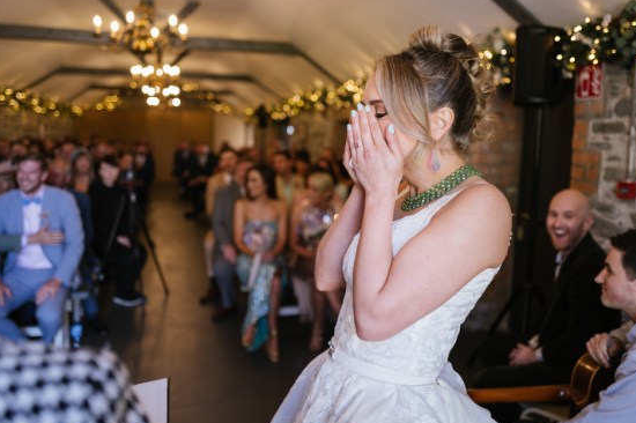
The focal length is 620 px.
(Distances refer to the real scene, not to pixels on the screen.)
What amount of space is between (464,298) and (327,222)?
12.0 ft

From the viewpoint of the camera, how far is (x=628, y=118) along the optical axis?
12.3 ft

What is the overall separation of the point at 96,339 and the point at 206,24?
21.9 feet

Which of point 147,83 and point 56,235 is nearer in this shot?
point 56,235

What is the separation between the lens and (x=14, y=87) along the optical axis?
479 inches

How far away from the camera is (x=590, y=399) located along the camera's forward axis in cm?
242

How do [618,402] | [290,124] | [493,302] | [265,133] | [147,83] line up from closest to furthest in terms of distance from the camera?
1. [618,402]
2. [493,302]
3. [147,83]
4. [290,124]
5. [265,133]

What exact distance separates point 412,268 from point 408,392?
30 centimetres

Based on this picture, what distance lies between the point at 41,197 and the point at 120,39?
12.6ft

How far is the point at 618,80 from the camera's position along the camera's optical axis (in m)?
3.84

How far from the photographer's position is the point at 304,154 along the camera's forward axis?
10.3m

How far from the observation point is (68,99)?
58.9 ft

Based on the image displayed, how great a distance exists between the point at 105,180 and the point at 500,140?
3447 mm

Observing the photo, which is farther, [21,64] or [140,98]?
[140,98]

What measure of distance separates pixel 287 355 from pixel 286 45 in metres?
6.93

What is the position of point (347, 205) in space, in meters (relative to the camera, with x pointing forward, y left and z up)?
(1.54, -0.07, 0.02)

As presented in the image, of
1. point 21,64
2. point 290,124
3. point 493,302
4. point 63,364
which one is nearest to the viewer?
point 63,364

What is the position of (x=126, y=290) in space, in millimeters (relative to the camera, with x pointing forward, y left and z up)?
(5772, 1787, -740)

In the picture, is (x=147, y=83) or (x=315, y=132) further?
(x=315, y=132)

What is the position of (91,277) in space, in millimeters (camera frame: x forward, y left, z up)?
(4872, 1784, -525)

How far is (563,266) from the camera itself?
3.22 m

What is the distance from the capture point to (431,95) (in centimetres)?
132

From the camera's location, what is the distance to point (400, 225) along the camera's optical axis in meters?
1.40
